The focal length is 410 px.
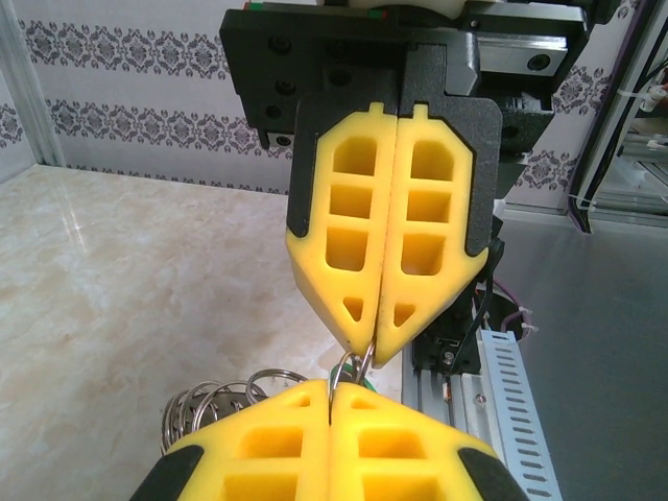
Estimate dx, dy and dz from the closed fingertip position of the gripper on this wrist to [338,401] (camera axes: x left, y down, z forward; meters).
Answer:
(-0.001, -0.005, -0.013)

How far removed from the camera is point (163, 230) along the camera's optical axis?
61.8 cm

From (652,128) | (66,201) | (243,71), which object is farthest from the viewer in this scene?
(652,128)

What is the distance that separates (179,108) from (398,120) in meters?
0.745

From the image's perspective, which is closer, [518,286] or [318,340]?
[318,340]

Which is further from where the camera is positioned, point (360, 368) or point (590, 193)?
point (590, 193)

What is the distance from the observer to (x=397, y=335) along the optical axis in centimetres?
10.1

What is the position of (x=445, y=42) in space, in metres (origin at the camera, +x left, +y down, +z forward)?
(-0.031, -0.055, 0.106)

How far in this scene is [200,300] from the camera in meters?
0.497

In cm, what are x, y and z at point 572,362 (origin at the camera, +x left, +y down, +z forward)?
(-26.8, 11.8, 44.4)

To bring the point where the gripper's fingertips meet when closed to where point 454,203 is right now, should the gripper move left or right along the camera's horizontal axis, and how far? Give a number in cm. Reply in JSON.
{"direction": "right", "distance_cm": 3.1}

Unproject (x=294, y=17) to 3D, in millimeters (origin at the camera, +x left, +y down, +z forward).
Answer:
(9, -65, 112)

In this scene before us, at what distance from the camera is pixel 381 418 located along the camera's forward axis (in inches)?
2.92

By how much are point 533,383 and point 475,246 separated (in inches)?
15.27

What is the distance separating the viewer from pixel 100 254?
563mm

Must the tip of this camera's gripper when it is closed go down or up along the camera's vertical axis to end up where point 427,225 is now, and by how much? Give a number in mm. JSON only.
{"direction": "up", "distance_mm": 41}

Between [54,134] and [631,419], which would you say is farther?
[54,134]

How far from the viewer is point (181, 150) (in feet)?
2.609

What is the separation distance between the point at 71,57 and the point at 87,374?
2.023ft

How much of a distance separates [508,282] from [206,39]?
0.607m

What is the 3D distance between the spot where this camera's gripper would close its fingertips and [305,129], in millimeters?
67

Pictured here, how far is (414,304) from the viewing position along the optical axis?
101 millimetres

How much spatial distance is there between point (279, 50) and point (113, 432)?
36.3cm

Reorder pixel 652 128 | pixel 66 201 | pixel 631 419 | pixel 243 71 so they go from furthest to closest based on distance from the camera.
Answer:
pixel 652 128 → pixel 66 201 → pixel 631 419 → pixel 243 71

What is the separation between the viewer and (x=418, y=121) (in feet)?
0.339

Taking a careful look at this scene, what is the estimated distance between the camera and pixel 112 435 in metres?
0.351
